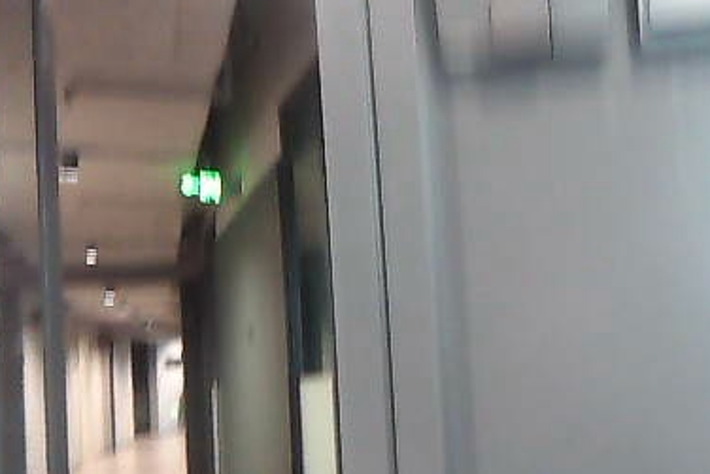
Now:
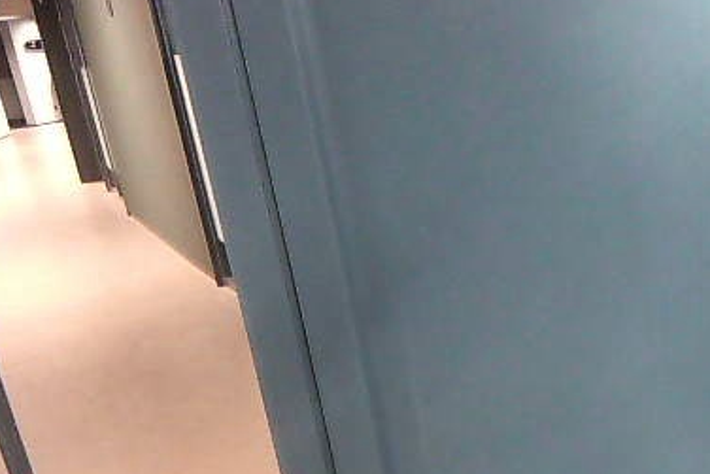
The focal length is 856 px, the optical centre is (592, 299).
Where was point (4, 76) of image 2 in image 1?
[142, 390]
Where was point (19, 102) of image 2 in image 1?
[149, 415]
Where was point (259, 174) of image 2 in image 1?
out of view
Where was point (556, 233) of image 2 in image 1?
out of view
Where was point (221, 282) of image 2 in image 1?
out of view
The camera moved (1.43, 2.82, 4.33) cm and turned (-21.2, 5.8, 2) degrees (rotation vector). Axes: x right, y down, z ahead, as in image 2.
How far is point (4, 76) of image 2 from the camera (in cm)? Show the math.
In image 1: (142, 390)
Lens distortion: small
Without the rotation = (142, 390) rotated by (21.2, -5.8, -2) degrees = (8, 82)
Parallax in y = 82 − 76 = 6 px, too small to triangulate
Estimated depth ≈ 640.2 cm
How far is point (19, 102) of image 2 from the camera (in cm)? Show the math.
In image 1: (149, 415)
Lens distortion: small
Without the rotation = (149, 415) rotated by (21.2, -5.8, -2) degrees = (23, 109)
Parallax in y = 109 − 102 = 7 px, too small to triangulate
Estimated depth ≈ 647.1 cm
